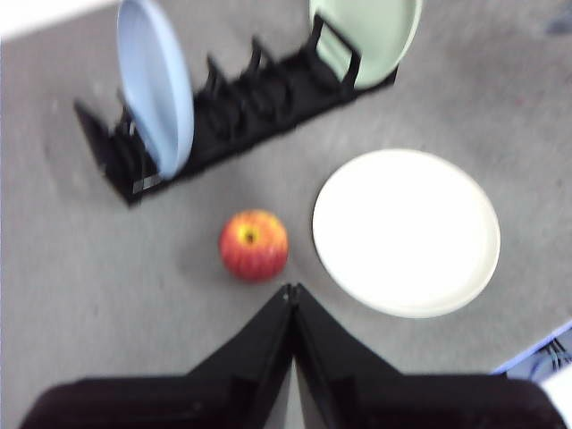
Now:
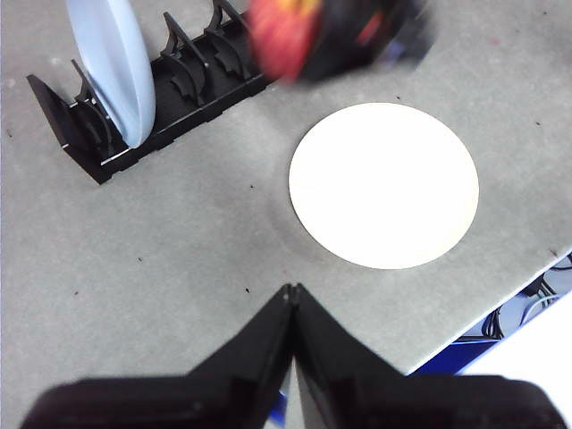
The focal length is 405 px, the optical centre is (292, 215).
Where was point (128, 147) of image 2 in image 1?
[161, 174]
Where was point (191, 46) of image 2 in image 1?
[229, 84]
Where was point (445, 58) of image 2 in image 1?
[470, 114]
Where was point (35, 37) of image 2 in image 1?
[82, 63]
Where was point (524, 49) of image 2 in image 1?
[547, 111]
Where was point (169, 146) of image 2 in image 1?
[199, 178]
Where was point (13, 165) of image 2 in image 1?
[49, 182]
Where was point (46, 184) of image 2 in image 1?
[79, 203]
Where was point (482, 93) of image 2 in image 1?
[505, 150]
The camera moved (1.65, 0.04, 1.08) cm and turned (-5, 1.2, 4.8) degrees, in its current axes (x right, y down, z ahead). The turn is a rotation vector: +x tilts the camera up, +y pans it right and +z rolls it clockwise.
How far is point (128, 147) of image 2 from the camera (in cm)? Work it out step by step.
Match in image 1: (161, 174)
Lens distortion: small
Corrected for the turn = (161, 174) rotated by (5, -1.2, -4.8) degrees = (145, 149)
Disparity in x = 145 - 128 = 17 px
Pixels from centre = 145 - 292 = -147 px
Depth = (focal length * move right - pixels from centre * move ahead) / disparity = (405 * 1.65 - (-147) * 1.08) / 17 = (668.25 - (-158.76)) / 17 = 827.01 / 17 = 48.6 cm
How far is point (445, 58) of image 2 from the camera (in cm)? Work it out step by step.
Match in image 1: (470, 114)
Lens distortion: small
Corrected for the turn = (470, 114) rotated by (5, -1.2, -4.8) degrees = (454, 62)
Disparity in x = 454 - 445 = 9 px, too small to triangulate
Depth by eye ≈ 53.2 cm
